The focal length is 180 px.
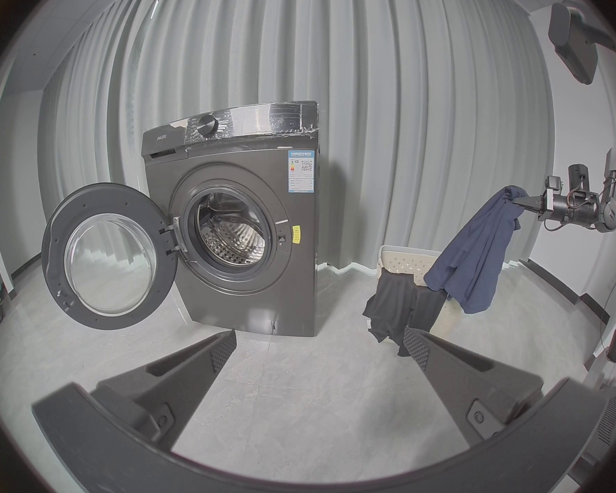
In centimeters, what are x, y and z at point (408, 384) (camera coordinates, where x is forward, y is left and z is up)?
(50.6, -36.3, -51.1)

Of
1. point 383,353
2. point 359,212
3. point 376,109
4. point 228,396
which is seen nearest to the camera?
point 228,396

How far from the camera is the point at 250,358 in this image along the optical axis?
0.642 m

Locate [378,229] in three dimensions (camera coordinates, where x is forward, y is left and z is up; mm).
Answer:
(1083, -446, 104)

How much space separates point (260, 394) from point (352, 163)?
1.142 m

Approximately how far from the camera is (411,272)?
766 millimetres

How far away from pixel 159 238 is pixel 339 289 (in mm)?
915

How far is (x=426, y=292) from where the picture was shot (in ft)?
1.686

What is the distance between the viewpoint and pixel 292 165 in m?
0.440

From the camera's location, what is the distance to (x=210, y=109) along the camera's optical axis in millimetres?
809

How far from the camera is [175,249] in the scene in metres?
0.557

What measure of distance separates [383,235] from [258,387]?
1.053m

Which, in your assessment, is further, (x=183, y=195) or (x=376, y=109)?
(x=376, y=109)

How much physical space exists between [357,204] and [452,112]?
33.49 inches

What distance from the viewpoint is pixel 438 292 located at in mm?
502

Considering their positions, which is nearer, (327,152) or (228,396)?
(228,396)

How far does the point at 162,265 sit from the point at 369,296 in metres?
0.990

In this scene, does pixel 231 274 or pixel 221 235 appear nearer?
pixel 231 274

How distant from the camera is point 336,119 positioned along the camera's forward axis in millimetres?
859

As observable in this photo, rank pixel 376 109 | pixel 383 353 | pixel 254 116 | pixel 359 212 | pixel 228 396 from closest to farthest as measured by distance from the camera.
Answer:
pixel 254 116 → pixel 228 396 → pixel 383 353 → pixel 376 109 → pixel 359 212

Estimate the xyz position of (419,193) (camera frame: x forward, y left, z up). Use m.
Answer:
(1.026, -0.728, 0.343)

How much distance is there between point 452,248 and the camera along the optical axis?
1.315 ft

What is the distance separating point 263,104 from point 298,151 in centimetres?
16.0
